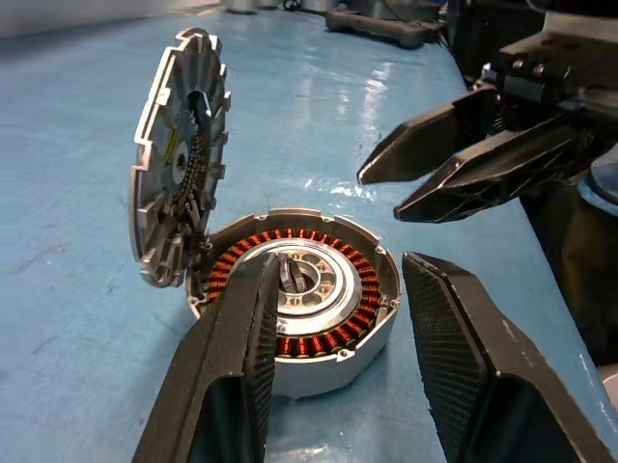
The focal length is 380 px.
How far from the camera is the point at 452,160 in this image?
0.441ft

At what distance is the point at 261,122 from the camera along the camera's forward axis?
0.378 m

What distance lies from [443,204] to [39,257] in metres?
0.208

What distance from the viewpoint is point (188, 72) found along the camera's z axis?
0.120 metres

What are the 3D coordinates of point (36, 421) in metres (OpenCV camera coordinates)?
(-0.100, 0.069, 0.138)

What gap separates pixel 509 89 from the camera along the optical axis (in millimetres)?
152

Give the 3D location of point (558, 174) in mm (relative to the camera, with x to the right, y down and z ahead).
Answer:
(89, -21, 135)

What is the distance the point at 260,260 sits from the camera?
0.091m

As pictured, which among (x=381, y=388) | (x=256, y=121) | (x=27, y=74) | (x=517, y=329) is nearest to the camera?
(x=517, y=329)

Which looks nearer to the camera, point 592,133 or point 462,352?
point 462,352

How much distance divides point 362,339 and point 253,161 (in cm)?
20.2

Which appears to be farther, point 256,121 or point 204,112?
point 256,121

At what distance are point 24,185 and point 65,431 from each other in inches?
7.54

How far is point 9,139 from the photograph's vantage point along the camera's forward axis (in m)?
0.307

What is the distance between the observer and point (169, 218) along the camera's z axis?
13.3 cm

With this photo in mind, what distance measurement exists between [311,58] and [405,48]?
0.256 m

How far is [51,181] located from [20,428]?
183mm

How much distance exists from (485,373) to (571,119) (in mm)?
117

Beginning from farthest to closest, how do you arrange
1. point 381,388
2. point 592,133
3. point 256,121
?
point 256,121
point 381,388
point 592,133

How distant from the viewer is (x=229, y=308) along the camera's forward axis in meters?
0.072

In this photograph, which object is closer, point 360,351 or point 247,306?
point 247,306

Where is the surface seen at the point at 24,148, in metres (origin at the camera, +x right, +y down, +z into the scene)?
(-0.226, -0.068, 0.298)

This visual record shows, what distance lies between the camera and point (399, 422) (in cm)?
15.0
